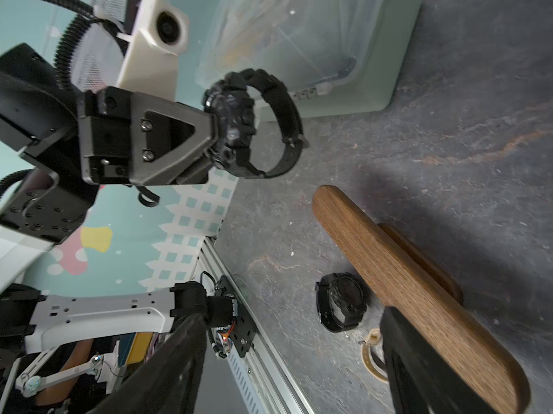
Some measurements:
Query: Determine the axial distance between the fingertips and the wooden stand at [411, 279].
Result: approximately 9.6 centimeters
Query: Am I to the right of the wooden stand at [411, 279], meaning I should slide left? True or false?
Result: false
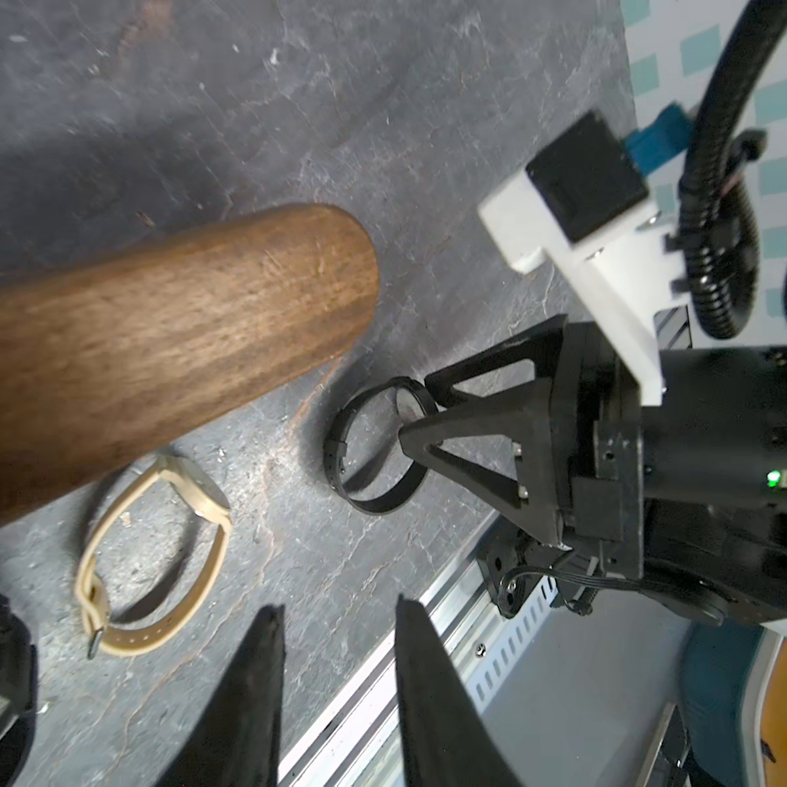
Query: Determine the axial distance between the fingertips and the long brown wooden stand at [111, 355].
Result: approximately 3.5 centimeters
Query: Am I to the right of the long brown wooden stand at [111, 355], meaning I should slide left? True or false?
Result: true
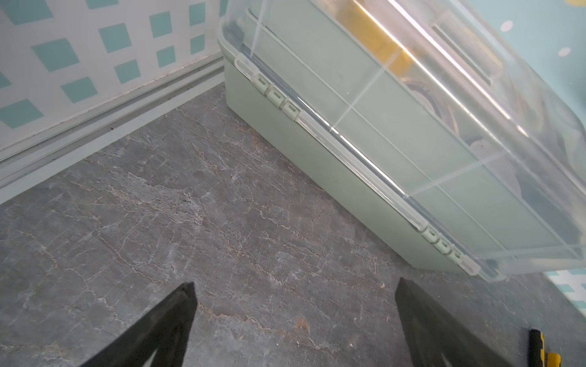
Query: Determine the axial distance between the fingertips and the plastic box at [412, 142].
Result: approximately 11.3 centimeters
Query: Am I to the right of the plastic box at [412, 142], meaning I should slide left? True or false?
Result: false
